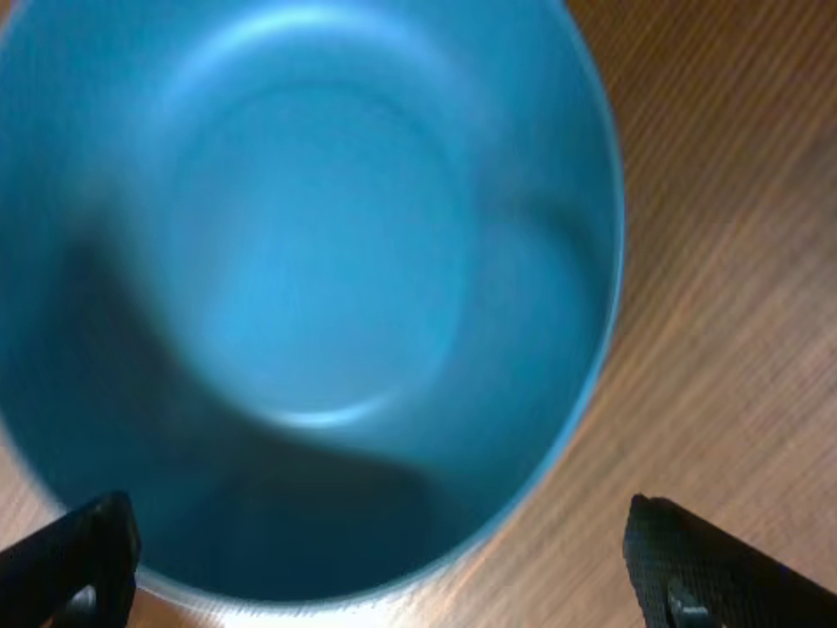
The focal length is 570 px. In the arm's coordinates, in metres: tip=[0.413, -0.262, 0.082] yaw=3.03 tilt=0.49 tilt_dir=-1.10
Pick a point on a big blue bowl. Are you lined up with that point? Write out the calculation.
Big blue bowl: at (290, 224)
Spot straight below the gripper: (471, 421)
Offset right in the image ~ -0.064 m
Offset up in the image ~ 0.063 m
Image right, in the arm's axes = (cos(yaw), sin(yaw)) = (cos(3.03), sin(3.03)) = (-0.994, 0.111)
Image up, in the arm's axes = (-sin(yaw), cos(yaw)) = (-0.111, -0.994)
Move = offset right * image right + offset up * image up = -0.064 * (-0.994, 0.111) + 0.063 * (-0.111, -0.994) = (0.057, -0.070) m
New position = tip + move = (0.413, -0.262) + (0.057, -0.070) = (0.470, -0.332) m
Distance to move = sqrt(0.057**2 + (-0.070)**2) = 0.090 m
Lined up (within 0.02 m)? 0.090 >= 0.02, so no
